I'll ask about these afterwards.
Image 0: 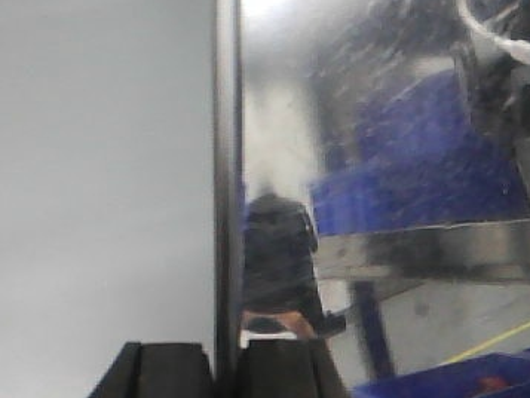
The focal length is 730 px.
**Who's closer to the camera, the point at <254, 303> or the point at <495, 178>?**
Looks like the point at <254, 303>.

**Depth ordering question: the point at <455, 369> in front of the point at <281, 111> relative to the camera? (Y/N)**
N.

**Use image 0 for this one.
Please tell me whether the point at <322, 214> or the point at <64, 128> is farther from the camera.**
The point at <64, 128> lies farther out.

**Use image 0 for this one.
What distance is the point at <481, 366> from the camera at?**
That's 190 mm.

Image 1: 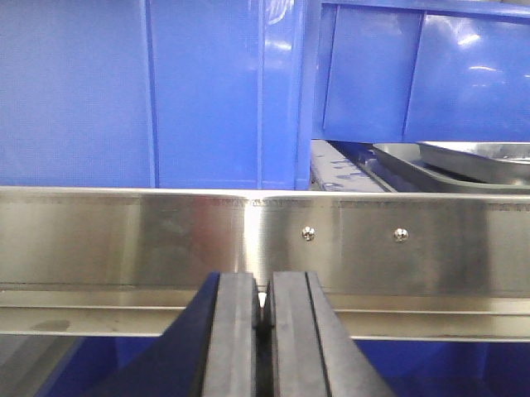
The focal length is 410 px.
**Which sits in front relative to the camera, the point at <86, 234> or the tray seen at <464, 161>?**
The point at <86, 234> is closest.

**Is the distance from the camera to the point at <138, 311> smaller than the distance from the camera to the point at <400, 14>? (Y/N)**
Y.

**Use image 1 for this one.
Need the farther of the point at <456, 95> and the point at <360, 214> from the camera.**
The point at <456, 95>, I'd say.

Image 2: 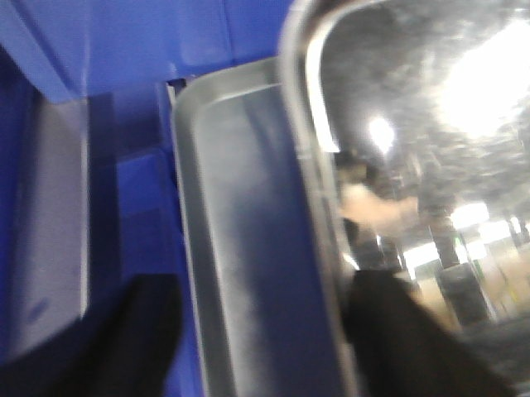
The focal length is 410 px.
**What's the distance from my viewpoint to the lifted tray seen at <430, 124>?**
Somewhere near 180 mm.

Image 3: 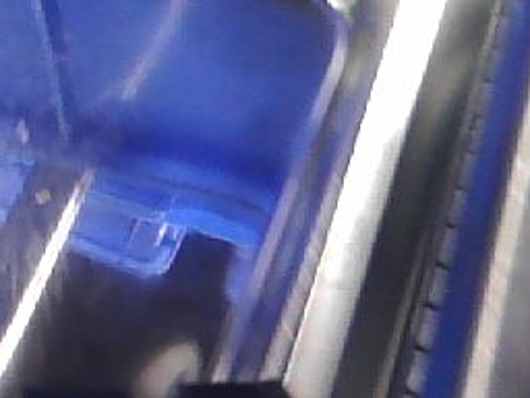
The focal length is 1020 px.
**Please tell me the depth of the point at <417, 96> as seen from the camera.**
It's about 268 mm away.

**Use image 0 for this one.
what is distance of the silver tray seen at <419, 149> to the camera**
It's 168 mm away.

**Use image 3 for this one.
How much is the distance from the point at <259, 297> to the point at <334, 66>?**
Roughly 69 mm.

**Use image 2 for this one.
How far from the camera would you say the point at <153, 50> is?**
Somewhere near 262 mm.

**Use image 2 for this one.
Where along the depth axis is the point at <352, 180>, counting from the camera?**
I'd estimate 179 mm.

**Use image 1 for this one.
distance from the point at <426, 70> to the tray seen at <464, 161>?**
Roughly 171 mm.

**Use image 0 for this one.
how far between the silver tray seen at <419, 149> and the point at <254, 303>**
My estimate is 51 mm.

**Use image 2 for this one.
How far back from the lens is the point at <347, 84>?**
It's roughly 167 mm from the lens.

